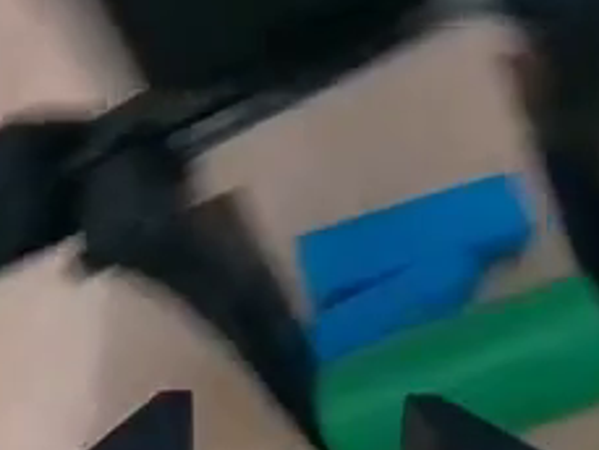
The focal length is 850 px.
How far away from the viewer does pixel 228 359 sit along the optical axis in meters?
0.282

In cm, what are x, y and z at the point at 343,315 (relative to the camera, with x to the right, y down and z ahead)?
(1.1, 2.4, 22.3)

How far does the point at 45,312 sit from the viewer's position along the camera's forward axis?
0.293 m

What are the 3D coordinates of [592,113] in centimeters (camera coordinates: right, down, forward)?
(5.5, -2.1, 16.8)

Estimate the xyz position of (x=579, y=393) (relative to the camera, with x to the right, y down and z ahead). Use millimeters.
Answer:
(55, 34, 172)

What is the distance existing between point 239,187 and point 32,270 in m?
0.082

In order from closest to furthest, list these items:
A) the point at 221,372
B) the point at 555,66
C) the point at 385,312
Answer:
1. the point at 555,66
2. the point at 385,312
3. the point at 221,372

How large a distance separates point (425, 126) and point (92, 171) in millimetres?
175

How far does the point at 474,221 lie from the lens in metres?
0.245

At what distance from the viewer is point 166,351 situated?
284 millimetres

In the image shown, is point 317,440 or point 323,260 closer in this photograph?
point 317,440

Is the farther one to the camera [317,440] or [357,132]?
[357,132]

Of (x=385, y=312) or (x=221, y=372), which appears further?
(x=221, y=372)

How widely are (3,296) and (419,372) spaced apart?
0.579ft

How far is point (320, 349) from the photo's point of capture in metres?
0.215

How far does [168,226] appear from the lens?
170 millimetres

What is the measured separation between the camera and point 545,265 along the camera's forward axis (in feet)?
0.951

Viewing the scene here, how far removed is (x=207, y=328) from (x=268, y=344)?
0.014m

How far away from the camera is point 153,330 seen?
0.288 meters

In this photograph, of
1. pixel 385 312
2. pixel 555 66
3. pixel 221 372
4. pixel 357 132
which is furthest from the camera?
pixel 357 132

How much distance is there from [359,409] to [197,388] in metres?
0.108

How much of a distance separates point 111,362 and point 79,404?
18 mm

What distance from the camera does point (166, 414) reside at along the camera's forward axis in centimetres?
9.5
